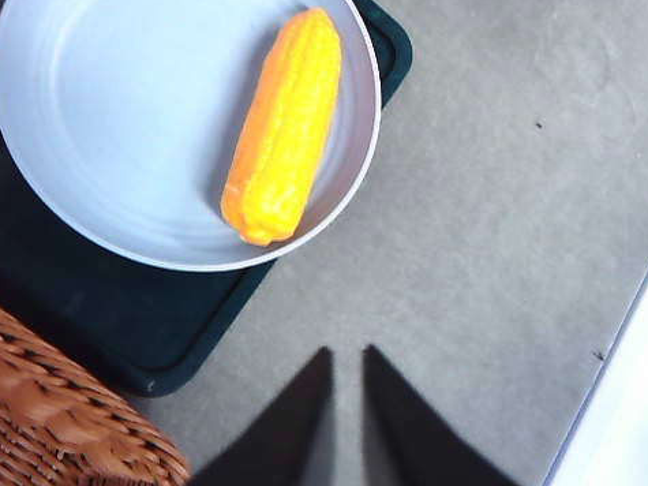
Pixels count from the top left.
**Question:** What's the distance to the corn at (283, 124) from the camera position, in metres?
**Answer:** 0.325 metres.

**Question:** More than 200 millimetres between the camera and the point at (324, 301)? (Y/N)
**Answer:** Y.

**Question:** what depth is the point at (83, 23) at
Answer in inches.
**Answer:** 13.4 inches.

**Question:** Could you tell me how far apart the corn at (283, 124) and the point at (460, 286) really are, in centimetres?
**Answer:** 15.8 centimetres.

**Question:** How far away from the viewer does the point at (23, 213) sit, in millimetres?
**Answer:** 324 millimetres.

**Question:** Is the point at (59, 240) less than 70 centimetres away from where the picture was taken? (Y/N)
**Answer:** Y.

